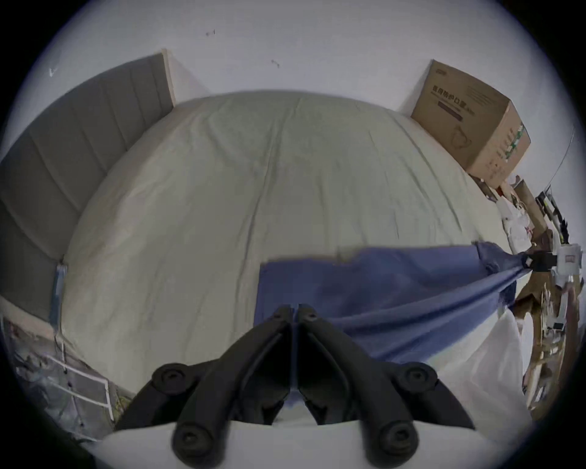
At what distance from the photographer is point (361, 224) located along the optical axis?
0.887ft

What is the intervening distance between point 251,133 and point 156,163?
0.27 m

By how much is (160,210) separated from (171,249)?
0.314 ft

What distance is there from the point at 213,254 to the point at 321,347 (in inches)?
7.94

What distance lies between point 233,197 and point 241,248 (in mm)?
101

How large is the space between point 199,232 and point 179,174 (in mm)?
174

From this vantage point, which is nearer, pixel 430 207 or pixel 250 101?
pixel 430 207

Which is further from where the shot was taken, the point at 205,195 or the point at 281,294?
the point at 205,195

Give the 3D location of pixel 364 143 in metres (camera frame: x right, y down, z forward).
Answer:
(0.205, -0.266, 0.431)

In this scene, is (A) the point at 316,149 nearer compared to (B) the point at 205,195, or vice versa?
(B) the point at 205,195

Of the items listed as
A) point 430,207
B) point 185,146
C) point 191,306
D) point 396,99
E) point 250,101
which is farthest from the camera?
point 396,99

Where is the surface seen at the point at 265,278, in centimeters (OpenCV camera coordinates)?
(-3.5, 5.5, 21.4)

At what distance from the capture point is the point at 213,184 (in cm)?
29.4

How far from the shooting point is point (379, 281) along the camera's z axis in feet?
0.70

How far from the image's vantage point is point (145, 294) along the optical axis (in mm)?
180

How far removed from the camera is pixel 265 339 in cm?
7.1

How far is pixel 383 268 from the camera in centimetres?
22.8

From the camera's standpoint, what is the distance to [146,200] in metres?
0.27

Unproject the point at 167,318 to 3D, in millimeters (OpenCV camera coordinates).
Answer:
(-164, 108, 171)

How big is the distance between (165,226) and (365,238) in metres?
0.33

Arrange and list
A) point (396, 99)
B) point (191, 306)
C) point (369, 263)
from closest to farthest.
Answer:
point (191, 306), point (369, 263), point (396, 99)

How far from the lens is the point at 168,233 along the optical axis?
0.769 ft

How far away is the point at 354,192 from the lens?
309mm
